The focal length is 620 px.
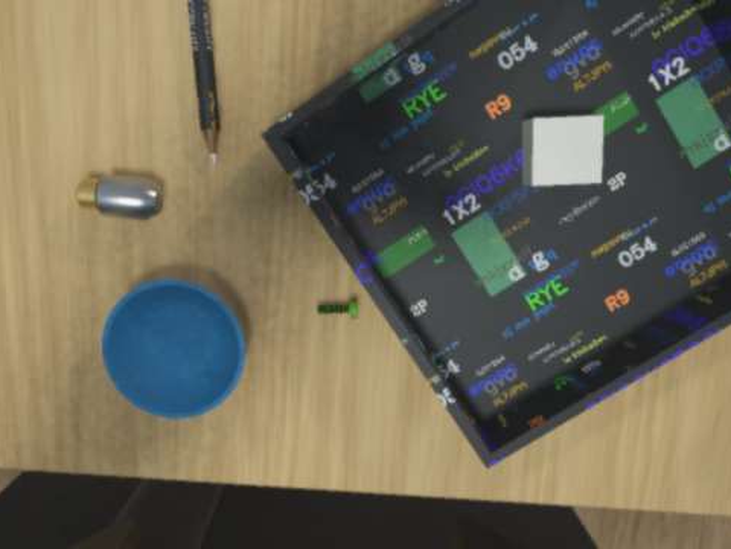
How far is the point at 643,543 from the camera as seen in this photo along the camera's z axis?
133.7cm

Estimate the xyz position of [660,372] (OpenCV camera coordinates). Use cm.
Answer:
(16.9, 5.7, 36.6)

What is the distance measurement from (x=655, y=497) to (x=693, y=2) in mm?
278

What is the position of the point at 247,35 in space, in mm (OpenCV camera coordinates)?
(-63, -127, 328)

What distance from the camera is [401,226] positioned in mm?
345

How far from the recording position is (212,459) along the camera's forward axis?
371 mm

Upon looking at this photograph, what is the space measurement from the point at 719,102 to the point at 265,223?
251 millimetres

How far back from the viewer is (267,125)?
0.337 m

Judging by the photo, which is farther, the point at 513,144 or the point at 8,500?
the point at 8,500

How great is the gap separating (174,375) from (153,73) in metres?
0.170

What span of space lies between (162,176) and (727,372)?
34.1 centimetres

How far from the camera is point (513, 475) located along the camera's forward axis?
376 millimetres

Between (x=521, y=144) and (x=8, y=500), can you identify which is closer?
(x=521, y=144)

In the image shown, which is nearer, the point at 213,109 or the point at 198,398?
the point at 213,109

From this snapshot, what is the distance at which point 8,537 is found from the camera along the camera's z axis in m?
0.802

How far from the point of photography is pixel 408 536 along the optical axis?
881mm

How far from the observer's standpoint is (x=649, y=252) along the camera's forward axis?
350 mm
